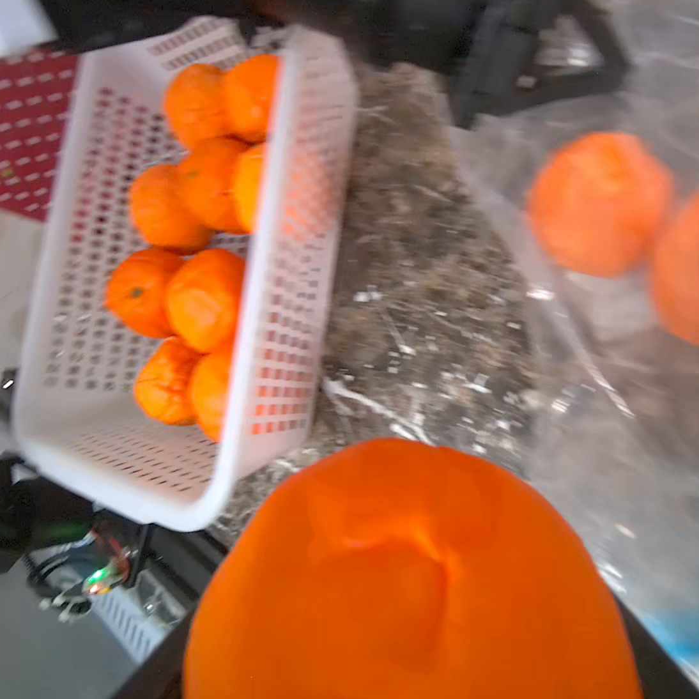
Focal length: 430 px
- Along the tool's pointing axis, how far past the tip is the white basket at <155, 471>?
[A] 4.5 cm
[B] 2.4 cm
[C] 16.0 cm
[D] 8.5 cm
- C
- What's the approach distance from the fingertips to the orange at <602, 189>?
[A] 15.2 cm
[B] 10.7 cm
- A
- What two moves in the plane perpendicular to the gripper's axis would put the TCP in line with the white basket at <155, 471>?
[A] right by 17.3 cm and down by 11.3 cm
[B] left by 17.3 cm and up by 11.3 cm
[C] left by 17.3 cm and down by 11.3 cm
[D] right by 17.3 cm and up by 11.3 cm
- C
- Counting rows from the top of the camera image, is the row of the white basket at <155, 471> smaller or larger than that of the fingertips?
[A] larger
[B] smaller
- B
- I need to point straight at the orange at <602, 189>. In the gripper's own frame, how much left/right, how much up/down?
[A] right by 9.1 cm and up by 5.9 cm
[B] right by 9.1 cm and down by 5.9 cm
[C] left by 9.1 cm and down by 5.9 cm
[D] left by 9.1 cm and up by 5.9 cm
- A
